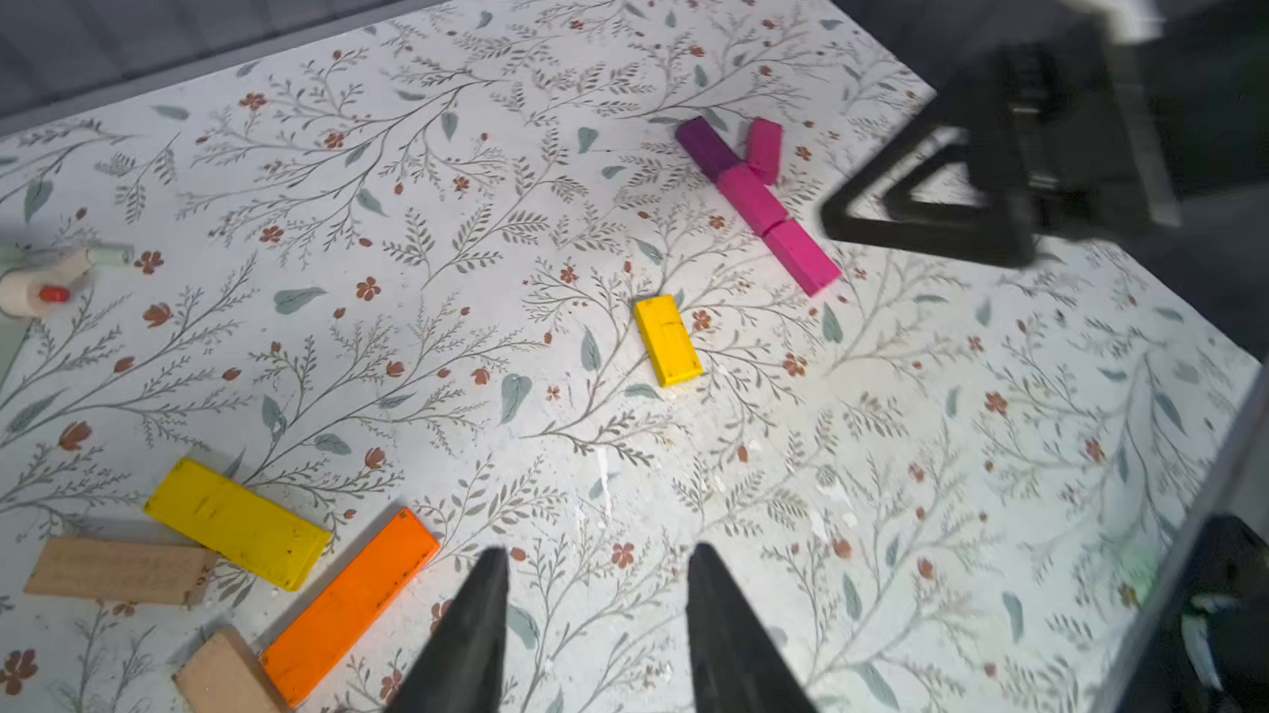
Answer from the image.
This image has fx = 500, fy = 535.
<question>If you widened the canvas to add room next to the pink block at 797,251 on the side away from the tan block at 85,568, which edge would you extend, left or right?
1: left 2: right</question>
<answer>2</answer>
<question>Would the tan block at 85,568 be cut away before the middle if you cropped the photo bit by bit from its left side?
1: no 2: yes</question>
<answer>2</answer>
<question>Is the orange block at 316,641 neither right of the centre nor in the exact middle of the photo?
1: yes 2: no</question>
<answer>1</answer>
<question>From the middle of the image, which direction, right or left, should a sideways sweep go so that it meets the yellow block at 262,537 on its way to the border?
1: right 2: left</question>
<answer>2</answer>
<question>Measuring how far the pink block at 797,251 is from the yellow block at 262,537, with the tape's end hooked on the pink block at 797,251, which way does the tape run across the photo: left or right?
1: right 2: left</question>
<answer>2</answer>
